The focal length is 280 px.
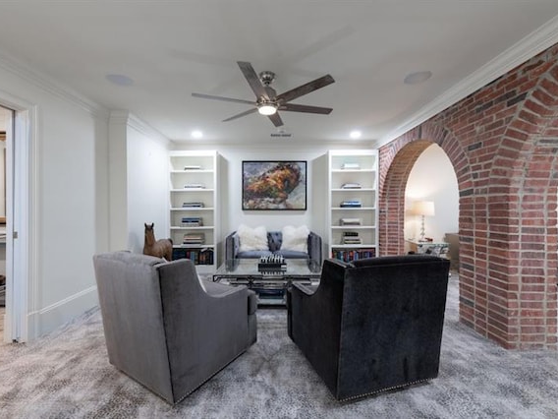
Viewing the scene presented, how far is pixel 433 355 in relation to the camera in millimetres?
1922

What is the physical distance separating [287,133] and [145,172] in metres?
2.35

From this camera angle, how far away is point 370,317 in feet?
5.49

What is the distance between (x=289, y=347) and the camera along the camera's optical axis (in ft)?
7.93

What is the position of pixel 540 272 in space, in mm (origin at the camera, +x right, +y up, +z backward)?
(2190, -531, -2407)

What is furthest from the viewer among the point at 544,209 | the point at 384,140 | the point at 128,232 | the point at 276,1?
the point at 384,140

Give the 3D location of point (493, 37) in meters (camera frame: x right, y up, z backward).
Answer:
(1.59, 1.28, -2.12)

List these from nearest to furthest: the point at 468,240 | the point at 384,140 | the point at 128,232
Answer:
the point at 468,240
the point at 128,232
the point at 384,140

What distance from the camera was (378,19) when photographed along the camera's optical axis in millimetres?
1872

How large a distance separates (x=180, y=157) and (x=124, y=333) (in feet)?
13.1

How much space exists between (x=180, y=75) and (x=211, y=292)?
6.56 feet

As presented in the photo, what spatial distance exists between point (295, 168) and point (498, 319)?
3766 mm

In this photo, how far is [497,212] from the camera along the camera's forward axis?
2489 mm

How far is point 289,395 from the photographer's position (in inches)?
71.3

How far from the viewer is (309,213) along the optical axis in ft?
18.0

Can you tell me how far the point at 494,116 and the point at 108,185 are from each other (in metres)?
4.33

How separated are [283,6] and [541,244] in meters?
2.75

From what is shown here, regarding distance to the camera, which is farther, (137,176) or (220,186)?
(220,186)

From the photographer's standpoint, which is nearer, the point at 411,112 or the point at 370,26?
the point at 370,26

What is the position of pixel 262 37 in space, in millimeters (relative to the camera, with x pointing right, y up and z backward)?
(-123, 1258, -2038)

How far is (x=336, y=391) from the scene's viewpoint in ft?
5.53

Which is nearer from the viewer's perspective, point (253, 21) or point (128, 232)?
point (253, 21)

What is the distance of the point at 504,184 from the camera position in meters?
2.41
